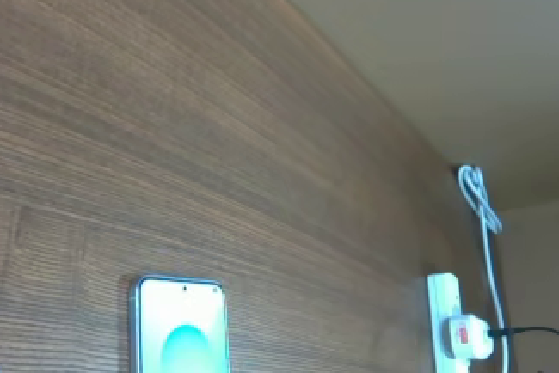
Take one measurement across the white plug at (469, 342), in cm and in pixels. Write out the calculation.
Physical size ≈ 5.0 cm
Edges: (469, 315), (469, 360)
Size in pixels = 360 - 315 = 45 px
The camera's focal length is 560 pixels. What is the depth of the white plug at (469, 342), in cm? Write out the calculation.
Depth = focal length * physical size / size in pixels = 560 * 5.0 / 45 = 62.2 cm
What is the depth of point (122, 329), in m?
0.287
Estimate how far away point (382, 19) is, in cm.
57.0
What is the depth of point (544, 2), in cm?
54.7
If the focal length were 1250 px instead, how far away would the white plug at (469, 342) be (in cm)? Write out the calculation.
Depth = focal length * physical size / size in pixels = 1250 * 5.0 / 45 = 138.9 cm
